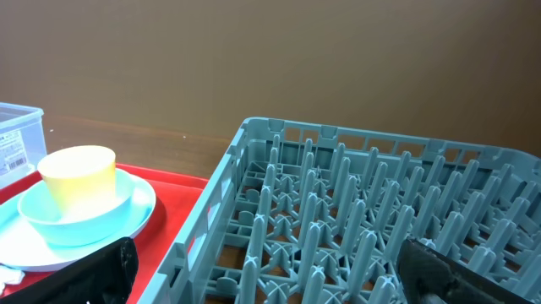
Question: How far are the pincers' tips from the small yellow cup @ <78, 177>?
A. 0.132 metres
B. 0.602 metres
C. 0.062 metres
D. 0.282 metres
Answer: D

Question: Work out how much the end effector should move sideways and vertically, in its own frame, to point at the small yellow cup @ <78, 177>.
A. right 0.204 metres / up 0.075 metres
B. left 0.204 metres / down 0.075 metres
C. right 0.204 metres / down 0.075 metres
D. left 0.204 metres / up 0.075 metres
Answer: B

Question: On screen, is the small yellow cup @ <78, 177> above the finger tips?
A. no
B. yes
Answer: B

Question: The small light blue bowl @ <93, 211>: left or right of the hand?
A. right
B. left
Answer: B

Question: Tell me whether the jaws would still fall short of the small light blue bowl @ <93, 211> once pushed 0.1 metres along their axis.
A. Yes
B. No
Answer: A

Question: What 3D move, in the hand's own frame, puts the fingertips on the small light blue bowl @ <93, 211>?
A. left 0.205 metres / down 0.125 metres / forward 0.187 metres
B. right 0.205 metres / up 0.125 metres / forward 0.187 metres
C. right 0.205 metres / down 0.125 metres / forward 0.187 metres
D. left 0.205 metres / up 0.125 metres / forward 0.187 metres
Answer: A

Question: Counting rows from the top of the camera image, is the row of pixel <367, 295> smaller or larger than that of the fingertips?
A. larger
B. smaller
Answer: A

